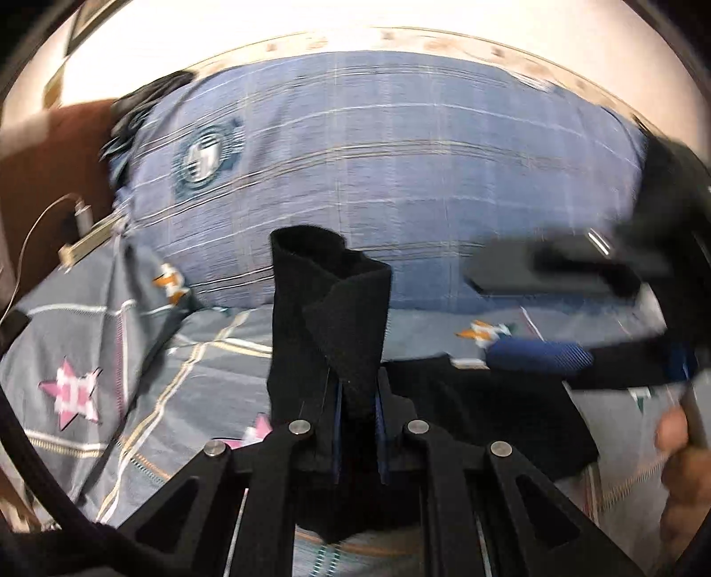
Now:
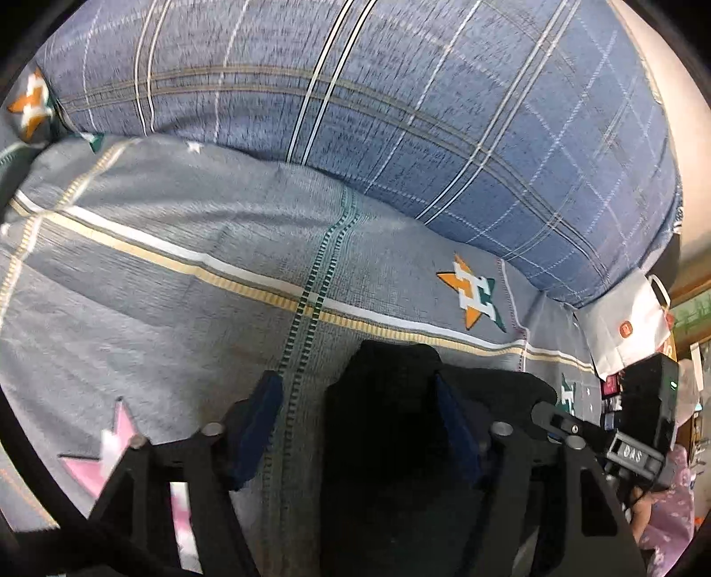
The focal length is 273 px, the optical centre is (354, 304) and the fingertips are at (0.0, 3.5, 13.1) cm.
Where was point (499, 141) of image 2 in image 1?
[452, 233]
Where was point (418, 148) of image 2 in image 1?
[411, 266]
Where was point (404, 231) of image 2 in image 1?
[424, 318]
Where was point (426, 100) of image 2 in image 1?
[399, 236]
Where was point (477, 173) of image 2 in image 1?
[458, 260]
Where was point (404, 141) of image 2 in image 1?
[401, 266]
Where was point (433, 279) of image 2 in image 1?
[453, 337]
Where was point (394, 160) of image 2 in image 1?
[402, 280]
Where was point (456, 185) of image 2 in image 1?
[448, 275]
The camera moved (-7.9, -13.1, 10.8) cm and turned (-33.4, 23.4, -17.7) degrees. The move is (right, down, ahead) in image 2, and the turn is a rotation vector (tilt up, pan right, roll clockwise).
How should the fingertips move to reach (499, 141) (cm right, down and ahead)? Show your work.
In image 1: (452, 233)
Lens distortion: too large to triangulate
Depth ≈ 21.7 cm
Right of the camera ≈ 15.0 cm
Down from the camera ≈ -17.0 cm
From the fingertips = (right, down, depth) − fingertips = (15.0, -17.0, 21.7) − (0.0, 3.5, 13.1) = (15.0, -20.5, 8.6) cm
Between the fingers? no
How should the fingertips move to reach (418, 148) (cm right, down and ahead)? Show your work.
In image 1: (411, 266)
Lens distortion: too large to triangulate
Depth ≈ 22.9 cm
Right of the camera ≈ 6.2 cm
Down from the camera ≈ -15.2 cm
From the fingertips = (right, down, depth) − fingertips = (6.2, -15.2, 22.9) − (0.0, 3.5, 13.1) = (6.2, -18.7, 9.8) cm
Between the fingers? no
